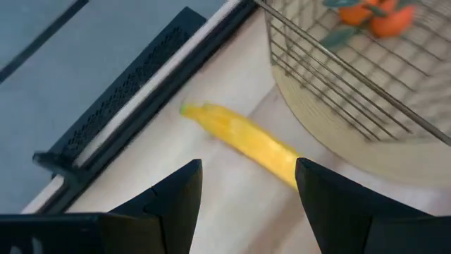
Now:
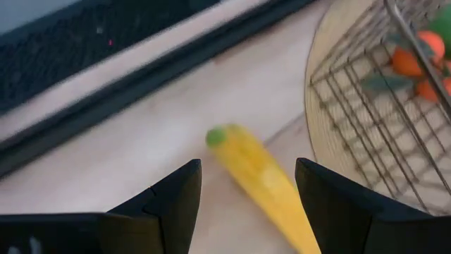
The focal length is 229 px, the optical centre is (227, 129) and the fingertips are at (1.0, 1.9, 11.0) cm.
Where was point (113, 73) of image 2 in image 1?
[137, 101]
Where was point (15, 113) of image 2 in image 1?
[91, 142]
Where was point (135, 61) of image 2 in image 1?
[149, 88]
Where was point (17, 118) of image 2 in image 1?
[92, 145]
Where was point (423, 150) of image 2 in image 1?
[399, 81]
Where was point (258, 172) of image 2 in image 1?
[228, 127]
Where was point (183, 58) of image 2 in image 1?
[176, 76]
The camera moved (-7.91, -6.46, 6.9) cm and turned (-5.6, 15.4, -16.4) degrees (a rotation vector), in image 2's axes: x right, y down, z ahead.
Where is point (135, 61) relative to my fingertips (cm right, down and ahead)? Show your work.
Match in image 1: (149, 88)
Lens distortion: small
Without the rotation = (149, 88) rotated by (5.6, -15.4, 16.4) degrees = (90, 23)
Disparity in x = 90 - 135 = -45 px
Pixels from centre = 90 - 227 = -137 px
Depth = (focal length * move right - pixels from centre * move ahead) / disparity = (229 * (-7.91) - (-137) * 6.9) / (-45) = (-1811.39 - (-945.3)) / (-45) = -866.09 / (-45) = 19.2 cm
Right of the camera = (x - centre x) * depth / focal length = (135 - 227) * 19.2 / 229 = -7.7 cm
Down from the camera = (y - centre y) * depth / focal length = (61 - 129) * 19.2 / 229 = -5.7 cm
From the fingertips = (right, down, depth) - fingertips = (-7.7, -5.7, 19.2) - (1.0, 1.9, 11.0) = (-8.7, -7.6, 8.2) cm
If I closed now, would that point be between the fingertips? no
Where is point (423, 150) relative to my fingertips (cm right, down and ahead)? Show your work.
Match in image 1: (399, 81)
Lens distortion: small
Without the rotation = (399, 81) rotated by (5.6, -15.4, 16.4) degrees = (328, 102)
Disparity in x = 328 - 423 = -95 px
Pixels from centre = 328 - 227 = 101 px
Depth = (focal length * move right - pixels from centre * move ahead) / disparity = (229 * (-7.91) - 101 * 6.9) / (-95) = (-1811.39 - 696.9) / (-95) = -2508.29 / (-95) = 26.4 cm
Right of the camera ~ 23.0 cm
Down from the camera ~ 2.5 cm
From the fingertips = (right, down, depth) - fingertips = (23.0, 2.5, 26.4) - (1.0, 1.9, 11.0) = (22.0, 0.6, 15.4) cm
If I closed now, would that point be between the fingertips? no
